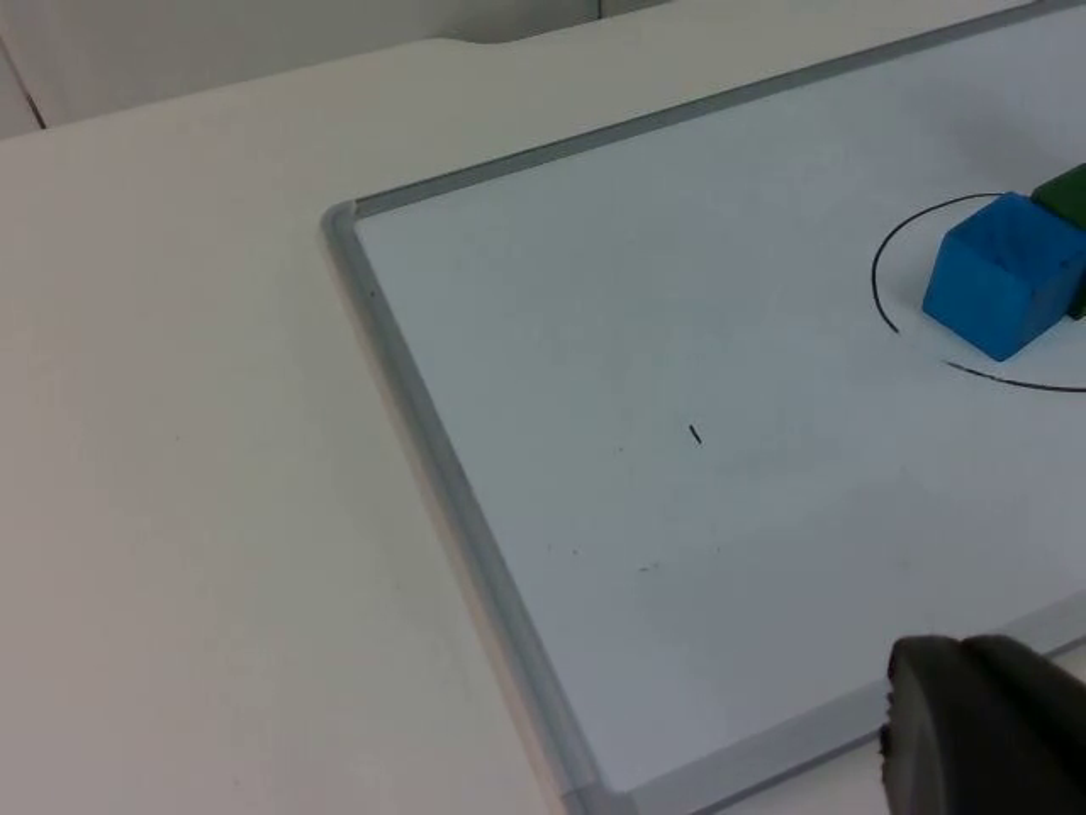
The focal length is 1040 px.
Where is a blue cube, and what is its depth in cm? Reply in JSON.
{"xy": [1005, 277], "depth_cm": 47.9}
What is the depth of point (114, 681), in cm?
42.3
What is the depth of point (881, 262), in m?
0.559
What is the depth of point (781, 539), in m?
0.451
